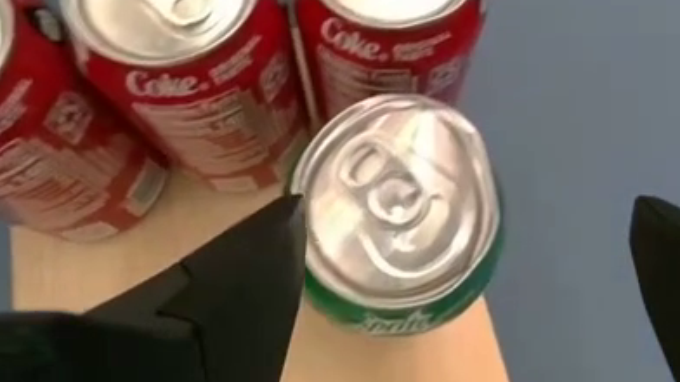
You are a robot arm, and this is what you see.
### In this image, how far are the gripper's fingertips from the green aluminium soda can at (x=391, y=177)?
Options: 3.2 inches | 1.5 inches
1.5 inches

